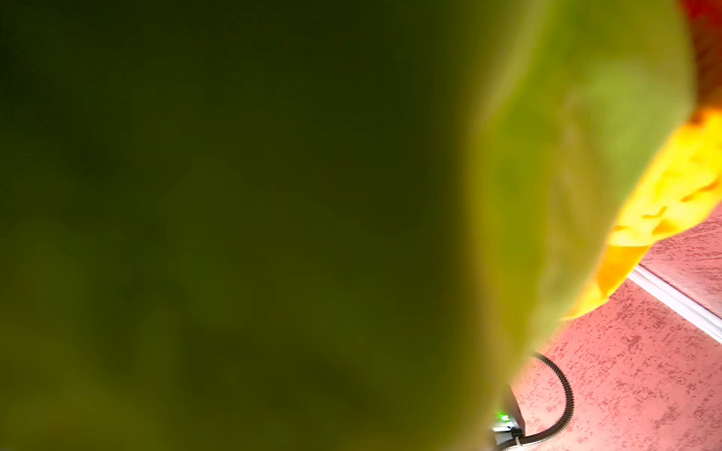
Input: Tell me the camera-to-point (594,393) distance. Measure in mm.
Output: Around 695 millimeters.
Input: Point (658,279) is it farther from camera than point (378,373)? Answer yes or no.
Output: Yes.
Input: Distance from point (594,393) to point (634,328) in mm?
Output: Around 199 millimeters.
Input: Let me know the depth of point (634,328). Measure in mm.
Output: Around 692 millimeters.
